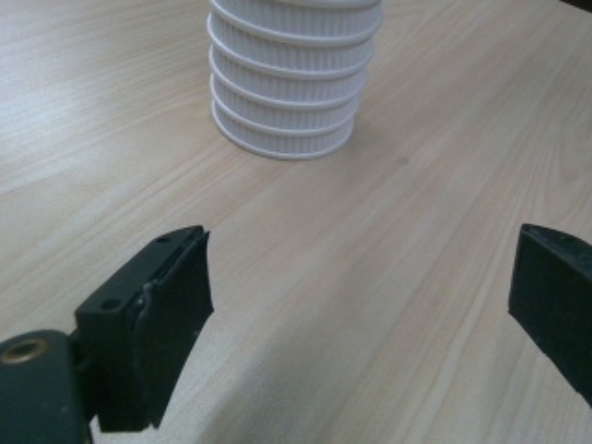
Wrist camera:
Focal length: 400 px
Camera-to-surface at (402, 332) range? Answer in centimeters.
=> 15.1
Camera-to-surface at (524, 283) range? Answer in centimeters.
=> 8.8
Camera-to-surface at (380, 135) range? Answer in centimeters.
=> 22.8
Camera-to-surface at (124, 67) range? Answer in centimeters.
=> 23.9
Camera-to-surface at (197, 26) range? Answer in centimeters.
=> 28.2
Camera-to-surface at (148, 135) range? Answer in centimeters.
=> 20.4
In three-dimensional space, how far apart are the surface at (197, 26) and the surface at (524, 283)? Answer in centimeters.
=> 27.2
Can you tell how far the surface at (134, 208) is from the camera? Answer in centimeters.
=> 17.4
